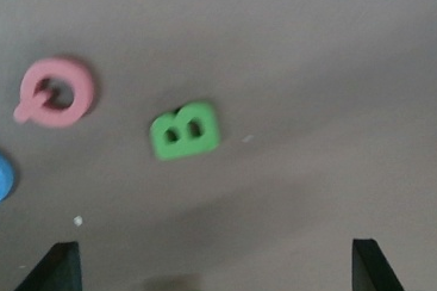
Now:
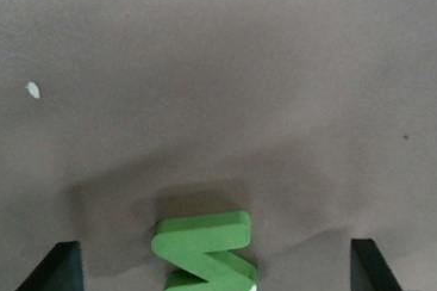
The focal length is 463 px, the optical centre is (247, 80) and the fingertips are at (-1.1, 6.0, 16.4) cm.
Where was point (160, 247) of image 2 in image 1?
out of view
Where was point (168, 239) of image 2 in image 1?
out of view
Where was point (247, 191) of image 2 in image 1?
[200, 281]
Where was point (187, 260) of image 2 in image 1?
out of view
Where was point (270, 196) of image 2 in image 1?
[214, 285]
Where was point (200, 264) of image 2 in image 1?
out of view
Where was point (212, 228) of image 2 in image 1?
out of view
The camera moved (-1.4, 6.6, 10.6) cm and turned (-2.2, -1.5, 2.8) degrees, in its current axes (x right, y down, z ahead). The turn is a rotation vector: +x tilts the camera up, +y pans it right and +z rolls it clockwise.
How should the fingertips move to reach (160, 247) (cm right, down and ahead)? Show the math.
Match in image 1: out of view, so can't triangulate
Depth ≈ 14.5 cm
Right of the camera = (x - centre x) · depth / focal length = (160 - 247) · 14.5 / 463 = -2.7 cm
Down from the camera = (y - centre y) · depth / focal length = (247 - 80) · 14.5 / 463 = 5.2 cm
From the fingertips = (right, down, depth) - fingertips = (-2.7, 5.2, 14.5) - (-1.1, 6.0, 16.4) = (-1.6, -0.8, -1.9) cm
Is that point where the fingertips would close? yes
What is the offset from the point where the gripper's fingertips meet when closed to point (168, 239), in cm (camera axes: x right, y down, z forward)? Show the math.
Match in image 1: out of view, so can't triangulate
Depth ≈ 14.5 cm
Right of the camera = (x - centre x) · depth / focal length = (168 - 247) · 14.5 / 463 = -2.5 cm
Down from the camera = (y - centre y) · depth / focal length = (239 - 80) · 14.5 / 463 = 5.0 cm
From the fingertips = (right, down, depth) - fingertips = (-2.5, 5.0, 14.5) - (-1.1, 6.0, 16.4) = (-1.4, -1.0, -1.9) cm
Is that point where the fingertips would close? maybe
